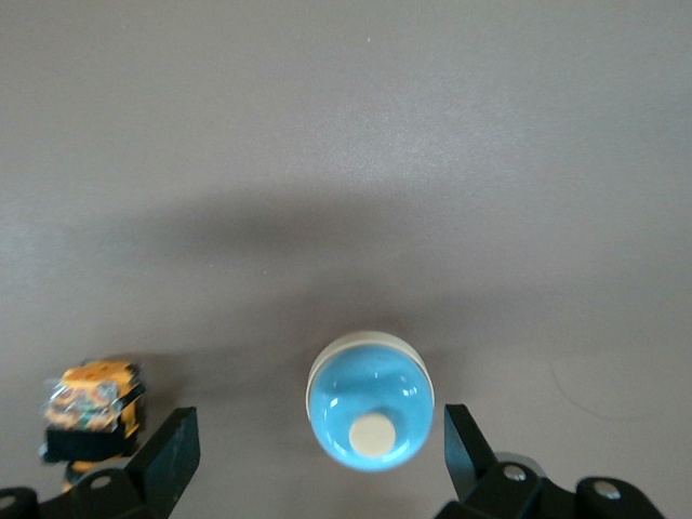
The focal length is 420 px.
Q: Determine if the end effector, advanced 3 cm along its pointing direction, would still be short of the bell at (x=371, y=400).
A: nope
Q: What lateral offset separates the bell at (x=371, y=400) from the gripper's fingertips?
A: Probably 2.1 cm right.
